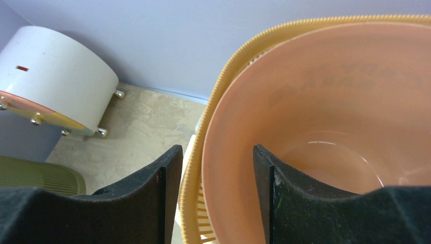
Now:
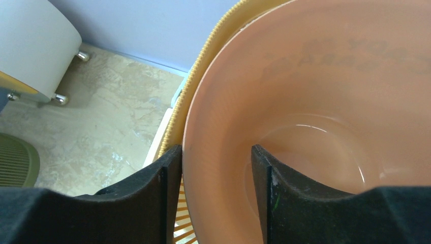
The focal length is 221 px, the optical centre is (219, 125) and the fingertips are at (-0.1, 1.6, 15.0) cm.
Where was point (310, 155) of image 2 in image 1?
[330, 169]
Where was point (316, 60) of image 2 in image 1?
[318, 83]
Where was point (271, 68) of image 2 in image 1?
[278, 93]
